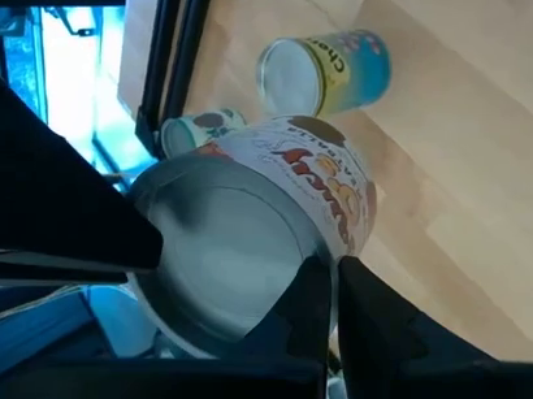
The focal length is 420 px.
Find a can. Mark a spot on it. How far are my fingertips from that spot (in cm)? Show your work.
Where the fingertips would meet: pixel (328, 275), depth ≈ 11.0 cm
Can: pixel (325, 72), depth ≈ 31.4 cm
Ahead = object depth - fingertip depth = 31.4 - 11.0 = 20.4 cm
Right of the fingertips ≈ 1.7 cm
Down from the fingertips ≈ -11.6 cm
Straight-line distance = sqrt(ahead^2 + right^2 + down^2) = sqrt(20.4^2 + 1.7^2 + (-11.6)^2) = 23.5 cm
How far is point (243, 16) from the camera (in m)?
0.478
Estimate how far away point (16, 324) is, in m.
3.861
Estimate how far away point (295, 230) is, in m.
0.111
